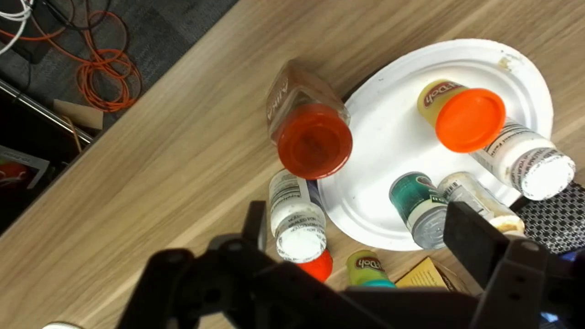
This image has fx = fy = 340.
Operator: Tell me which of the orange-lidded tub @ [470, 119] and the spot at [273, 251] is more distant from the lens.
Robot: The spot at [273, 251]
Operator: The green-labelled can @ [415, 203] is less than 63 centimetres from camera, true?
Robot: Yep
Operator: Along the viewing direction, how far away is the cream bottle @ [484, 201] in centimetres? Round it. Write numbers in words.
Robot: Twenty-nine centimetres
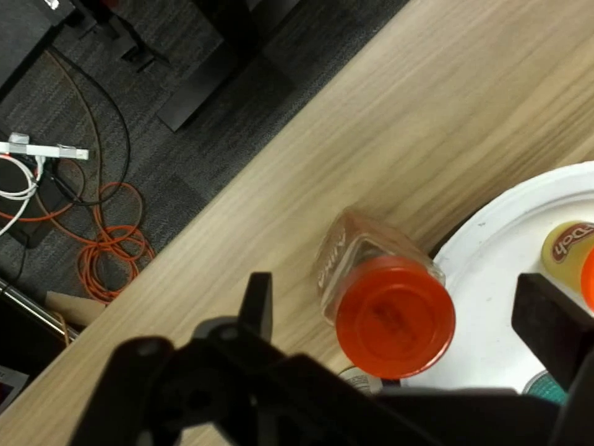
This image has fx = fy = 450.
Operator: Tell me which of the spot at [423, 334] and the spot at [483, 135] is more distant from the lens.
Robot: The spot at [483, 135]
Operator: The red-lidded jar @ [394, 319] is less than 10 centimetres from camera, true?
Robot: Nope
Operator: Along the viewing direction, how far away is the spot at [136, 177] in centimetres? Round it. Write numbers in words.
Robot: One hundred thirty-three centimetres
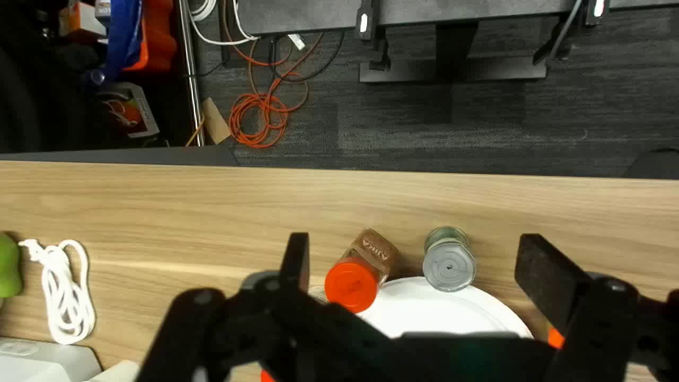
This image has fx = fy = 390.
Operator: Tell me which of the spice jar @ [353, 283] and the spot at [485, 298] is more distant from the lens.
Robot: The spot at [485, 298]
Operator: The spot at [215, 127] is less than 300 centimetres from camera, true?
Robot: Yep
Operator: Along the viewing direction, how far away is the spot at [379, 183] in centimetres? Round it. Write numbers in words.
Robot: Forty-one centimetres
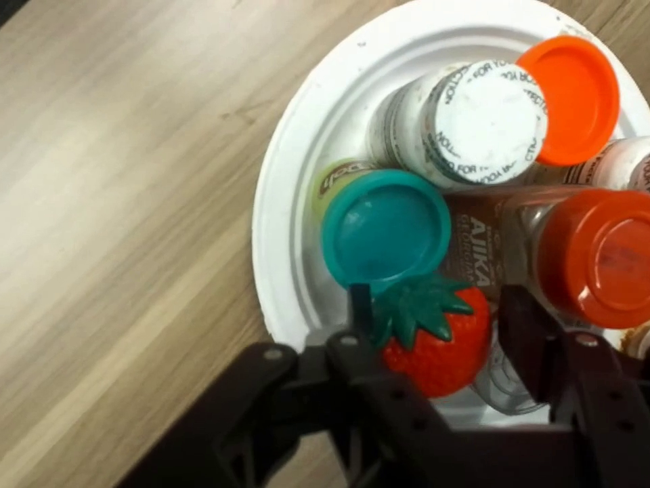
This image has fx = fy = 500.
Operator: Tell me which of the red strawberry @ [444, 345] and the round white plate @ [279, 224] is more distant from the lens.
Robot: The round white plate
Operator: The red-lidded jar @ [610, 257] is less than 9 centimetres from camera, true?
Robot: Nope
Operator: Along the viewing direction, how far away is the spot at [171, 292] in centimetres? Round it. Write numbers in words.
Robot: Twenty-three centimetres
